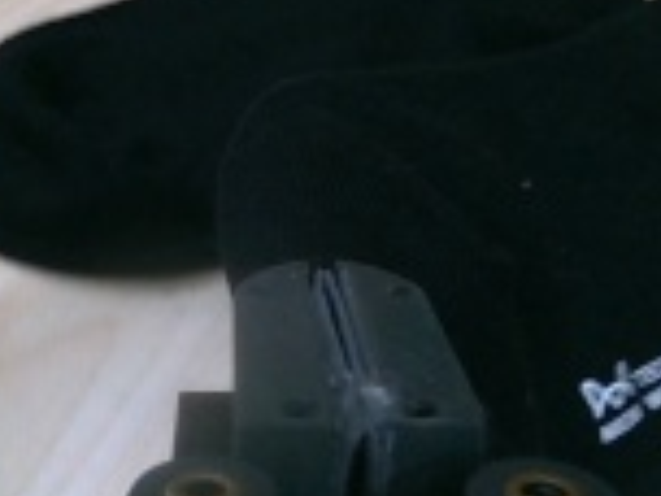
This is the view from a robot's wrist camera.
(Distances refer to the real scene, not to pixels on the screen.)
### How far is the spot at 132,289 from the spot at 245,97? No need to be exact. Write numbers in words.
six centimetres

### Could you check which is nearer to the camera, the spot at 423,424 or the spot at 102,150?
the spot at 423,424

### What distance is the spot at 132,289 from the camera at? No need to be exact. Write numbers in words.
twenty centimetres

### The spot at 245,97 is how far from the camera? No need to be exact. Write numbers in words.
twenty-three centimetres

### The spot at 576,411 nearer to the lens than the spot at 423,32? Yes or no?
yes

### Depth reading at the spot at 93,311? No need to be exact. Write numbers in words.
nineteen centimetres

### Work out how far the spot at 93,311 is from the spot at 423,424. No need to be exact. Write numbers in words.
thirteen centimetres

